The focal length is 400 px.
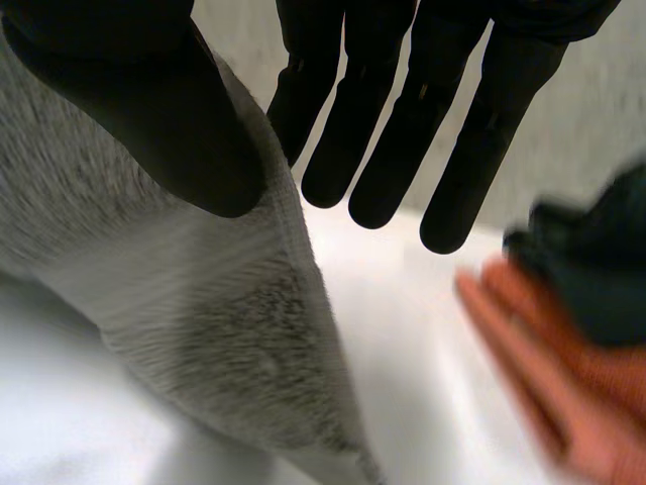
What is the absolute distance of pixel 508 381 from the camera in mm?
223

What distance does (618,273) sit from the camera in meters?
0.20

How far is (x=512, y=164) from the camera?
1.829 ft

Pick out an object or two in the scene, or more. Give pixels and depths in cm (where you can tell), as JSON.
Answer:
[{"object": "towel", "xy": [203, 304]}, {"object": "flat orange cloth", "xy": [535, 375], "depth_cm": 20.6}]

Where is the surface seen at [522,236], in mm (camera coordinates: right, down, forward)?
(171, -2, 333)

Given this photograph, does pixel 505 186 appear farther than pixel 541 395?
Yes

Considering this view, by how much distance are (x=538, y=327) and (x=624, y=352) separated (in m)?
0.06

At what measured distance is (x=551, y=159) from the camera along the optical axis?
0.55 metres

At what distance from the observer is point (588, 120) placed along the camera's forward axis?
1.732 ft

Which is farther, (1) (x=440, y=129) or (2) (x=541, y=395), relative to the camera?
(1) (x=440, y=129)

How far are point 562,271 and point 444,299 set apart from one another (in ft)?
0.33

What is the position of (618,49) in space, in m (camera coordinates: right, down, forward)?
(0.377, -0.240, 0.497)

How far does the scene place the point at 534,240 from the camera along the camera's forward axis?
28.8 cm

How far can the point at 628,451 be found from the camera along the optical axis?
0.16m

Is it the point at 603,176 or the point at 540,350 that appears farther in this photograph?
the point at 603,176

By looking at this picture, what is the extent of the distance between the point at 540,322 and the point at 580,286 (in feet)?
0.13

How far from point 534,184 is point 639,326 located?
16.77 inches

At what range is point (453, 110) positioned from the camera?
21.40 inches
